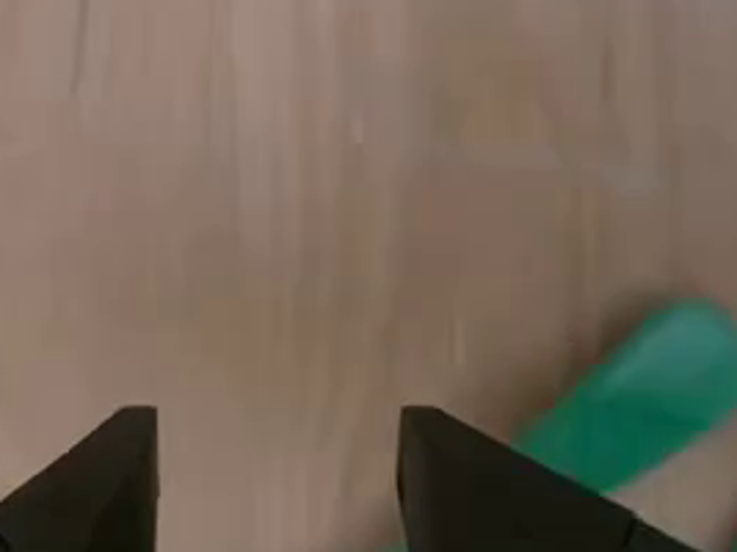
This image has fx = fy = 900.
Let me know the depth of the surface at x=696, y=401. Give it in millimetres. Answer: 127 mm
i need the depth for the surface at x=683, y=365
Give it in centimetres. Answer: 12.6 cm
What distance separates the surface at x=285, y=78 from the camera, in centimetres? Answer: 12.0 cm
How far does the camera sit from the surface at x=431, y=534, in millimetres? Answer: 97 mm
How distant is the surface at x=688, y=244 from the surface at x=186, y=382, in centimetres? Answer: 7.0 cm
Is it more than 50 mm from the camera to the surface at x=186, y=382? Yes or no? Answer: yes
